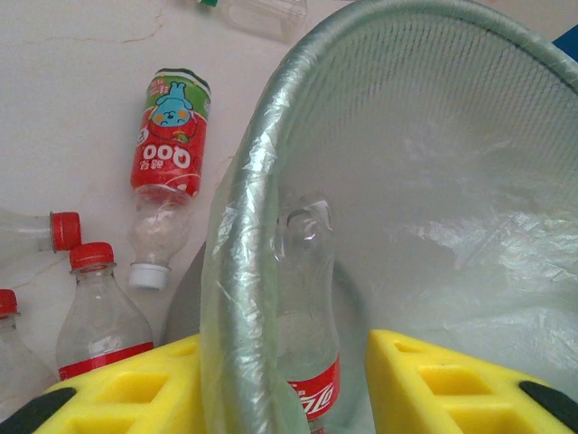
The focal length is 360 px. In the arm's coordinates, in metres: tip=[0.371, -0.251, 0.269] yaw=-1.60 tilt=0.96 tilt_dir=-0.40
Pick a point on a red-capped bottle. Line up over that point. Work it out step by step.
Red-capped bottle: at (24, 234)
Spot straight below the gripper: (161, 368)
Offset right in the picture ~ -0.113 m
Offset up in the picture ~ 0.089 m
Picture right, in the arm's axes = (cos(yaw), sin(yaw)) = (cos(-1.60), sin(-1.60)) = (-0.029, -1.000)
Picture up, in the arm's axes = (-sin(yaw), cos(yaw)) = (1.000, -0.029)
Move = offset right * picture right + offset up * picture up = -0.113 * (-0.029, -1.000) + 0.089 * (1.000, -0.029) = (0.092, 0.110) m
Target = tip + move = (0.371, -0.251) + (0.092, 0.110) = (0.463, -0.141) m
Length of the move = sqrt(0.092**2 + 0.110**2) = 0.143 m
Lined up before the move (within 0.02 m)? 0.143 >= 0.02, so no
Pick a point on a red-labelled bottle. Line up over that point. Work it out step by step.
Red-labelled bottle: at (165, 176)
Spot straight below the gripper: (161, 368)
Offset right in the picture ~ -0.024 m
Offset up in the picture ~ 0.147 m
Picture right, in the arm's axes = (cos(yaw), sin(yaw)) = (cos(-1.60), sin(-1.60)) = (-0.029, -1.000)
Picture up, in the arm's axes = (-sin(yaw), cos(yaw)) = (1.000, -0.029)
Move = offset right * picture right + offset up * picture up = -0.024 * (-0.029, -1.000) + 0.147 * (1.000, -0.029) = (0.148, 0.020) m
Target = tip + move = (0.371, -0.251) + (0.148, 0.020) = (0.519, -0.231) m
Length of the move = sqrt(0.148**2 + 0.020**2) = 0.149 m
Lined up before the move (within 0.02 m)? 0.149 >= 0.02, so no
